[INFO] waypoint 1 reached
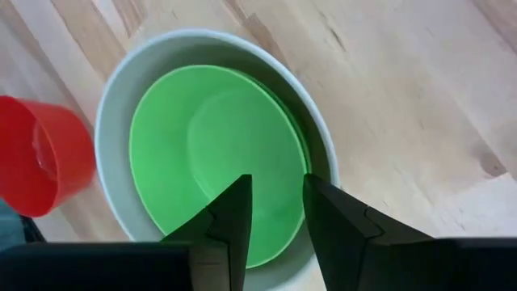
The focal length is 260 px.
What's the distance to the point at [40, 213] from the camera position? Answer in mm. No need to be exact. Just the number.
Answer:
261
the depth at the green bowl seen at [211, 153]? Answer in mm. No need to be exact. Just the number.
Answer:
192
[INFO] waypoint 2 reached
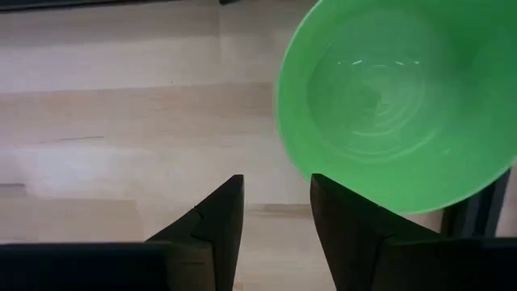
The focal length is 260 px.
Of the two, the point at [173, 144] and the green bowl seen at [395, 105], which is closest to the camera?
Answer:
green bowl seen at [395, 105]
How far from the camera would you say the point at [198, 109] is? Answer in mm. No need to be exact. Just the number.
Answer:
183
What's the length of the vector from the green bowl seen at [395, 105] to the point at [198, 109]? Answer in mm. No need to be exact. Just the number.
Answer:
129
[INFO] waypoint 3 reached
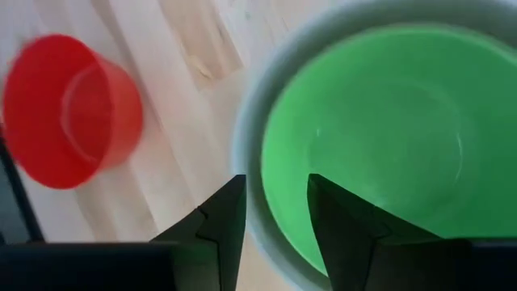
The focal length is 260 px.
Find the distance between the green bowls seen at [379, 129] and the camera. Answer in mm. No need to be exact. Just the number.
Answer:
154
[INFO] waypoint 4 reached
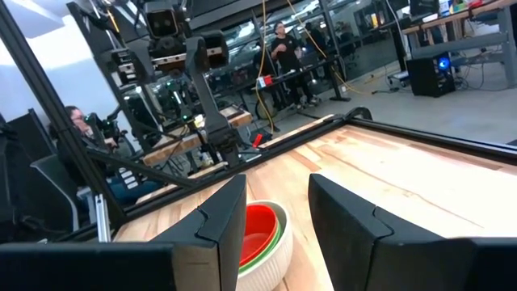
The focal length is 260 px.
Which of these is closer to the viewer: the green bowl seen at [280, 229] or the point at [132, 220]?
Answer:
green bowl seen at [280, 229]
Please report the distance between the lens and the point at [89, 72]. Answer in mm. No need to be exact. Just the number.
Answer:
3103
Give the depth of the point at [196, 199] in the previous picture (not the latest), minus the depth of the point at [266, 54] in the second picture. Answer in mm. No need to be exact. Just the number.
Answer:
53
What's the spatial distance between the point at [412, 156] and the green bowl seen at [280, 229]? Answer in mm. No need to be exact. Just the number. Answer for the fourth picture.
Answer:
320
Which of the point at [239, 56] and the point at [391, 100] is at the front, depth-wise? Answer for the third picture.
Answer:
point at [391, 100]
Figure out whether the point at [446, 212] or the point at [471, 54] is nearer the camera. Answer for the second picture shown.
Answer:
point at [471, 54]
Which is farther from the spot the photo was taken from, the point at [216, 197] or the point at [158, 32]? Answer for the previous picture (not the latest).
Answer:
point at [158, 32]
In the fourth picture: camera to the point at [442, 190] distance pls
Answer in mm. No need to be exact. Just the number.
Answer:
377
